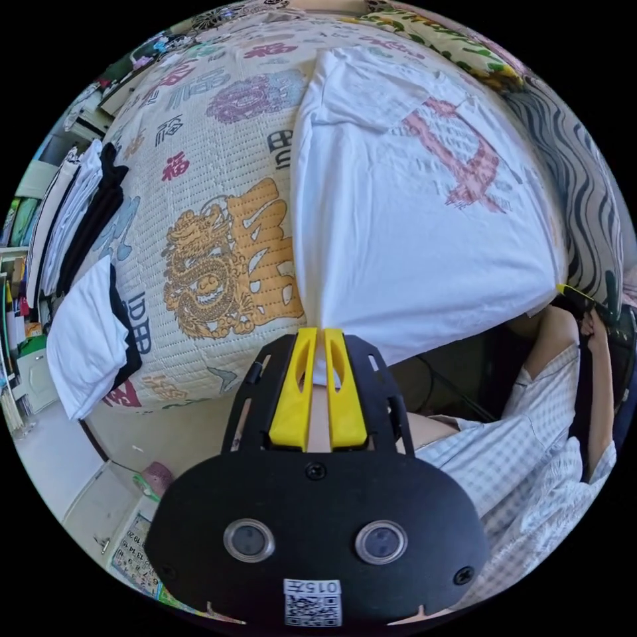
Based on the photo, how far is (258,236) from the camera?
19.7cm

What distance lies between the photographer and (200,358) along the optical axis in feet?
0.683

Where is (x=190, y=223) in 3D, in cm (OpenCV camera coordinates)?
(-17.3, -13.2, 18.7)

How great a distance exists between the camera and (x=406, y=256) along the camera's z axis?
0.677ft

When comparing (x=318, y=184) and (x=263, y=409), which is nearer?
(x=263, y=409)

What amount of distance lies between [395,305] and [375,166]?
18.5cm

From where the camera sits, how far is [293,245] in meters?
0.189

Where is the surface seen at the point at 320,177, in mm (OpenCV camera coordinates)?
(-2, -173, 179)

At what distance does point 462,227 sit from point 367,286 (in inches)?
7.14

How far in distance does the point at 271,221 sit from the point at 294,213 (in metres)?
0.031

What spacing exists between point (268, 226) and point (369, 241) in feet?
0.391

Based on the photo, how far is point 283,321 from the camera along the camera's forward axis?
208 millimetres

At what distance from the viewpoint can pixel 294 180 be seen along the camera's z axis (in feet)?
0.574

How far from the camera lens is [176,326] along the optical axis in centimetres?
20.0

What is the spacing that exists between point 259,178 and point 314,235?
109mm

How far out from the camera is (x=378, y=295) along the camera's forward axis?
0.695ft

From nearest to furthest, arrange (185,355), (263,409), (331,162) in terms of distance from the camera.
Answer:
(263,409), (331,162), (185,355)

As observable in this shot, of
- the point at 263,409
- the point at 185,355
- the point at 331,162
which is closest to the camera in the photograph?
the point at 263,409

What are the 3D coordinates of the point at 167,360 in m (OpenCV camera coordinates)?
(-0.215, 0.050, 0.205)

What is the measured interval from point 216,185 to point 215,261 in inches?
4.27

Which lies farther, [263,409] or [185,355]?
[185,355]

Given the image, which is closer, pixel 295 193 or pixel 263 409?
pixel 263 409

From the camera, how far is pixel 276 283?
8.03 inches
